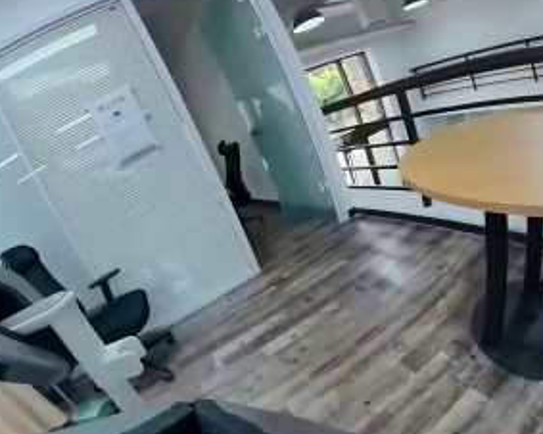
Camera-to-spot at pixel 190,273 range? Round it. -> roughly 2.0 m
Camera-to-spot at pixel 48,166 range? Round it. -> roughly 1.5 m
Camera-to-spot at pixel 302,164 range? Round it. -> roughly 2.7 m
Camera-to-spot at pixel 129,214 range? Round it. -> roughly 1.8 m
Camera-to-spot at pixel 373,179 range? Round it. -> roughly 2.9 m
